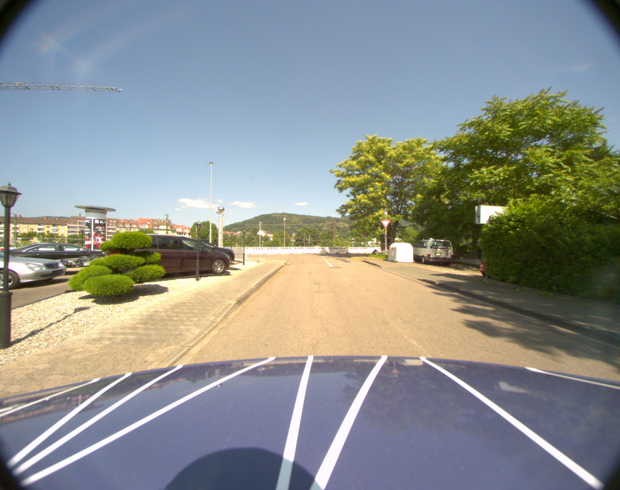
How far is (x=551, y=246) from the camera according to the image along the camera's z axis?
6.13m

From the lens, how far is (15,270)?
22.5 feet

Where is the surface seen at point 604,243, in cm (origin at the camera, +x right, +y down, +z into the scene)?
(663, -8, 492)

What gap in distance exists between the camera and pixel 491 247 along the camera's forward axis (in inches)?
322

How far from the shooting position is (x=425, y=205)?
16.7 metres

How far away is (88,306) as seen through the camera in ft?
16.4

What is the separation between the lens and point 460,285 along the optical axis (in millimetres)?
8403

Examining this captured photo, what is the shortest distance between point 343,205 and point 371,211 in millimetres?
3704

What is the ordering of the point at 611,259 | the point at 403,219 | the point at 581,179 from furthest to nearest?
the point at 403,219
the point at 581,179
the point at 611,259

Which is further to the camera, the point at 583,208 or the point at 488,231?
the point at 488,231

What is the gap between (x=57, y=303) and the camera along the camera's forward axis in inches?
217

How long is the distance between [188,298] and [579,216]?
12.8 metres

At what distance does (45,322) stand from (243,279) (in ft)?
19.9

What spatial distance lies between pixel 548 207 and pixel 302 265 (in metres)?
12.8

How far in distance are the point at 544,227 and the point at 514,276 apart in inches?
73.0

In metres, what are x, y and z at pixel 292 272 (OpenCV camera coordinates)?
(-1.08, 1.47, 12.66)

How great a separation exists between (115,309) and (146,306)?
58 centimetres

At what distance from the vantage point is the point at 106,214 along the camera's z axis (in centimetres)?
1843

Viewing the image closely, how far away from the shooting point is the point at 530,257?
263 inches

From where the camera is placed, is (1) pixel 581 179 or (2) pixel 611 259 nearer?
(2) pixel 611 259

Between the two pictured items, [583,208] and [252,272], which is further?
[252,272]

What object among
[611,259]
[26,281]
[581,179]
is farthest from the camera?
[581,179]

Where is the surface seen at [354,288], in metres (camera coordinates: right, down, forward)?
(1.62, 1.56, 8.26)
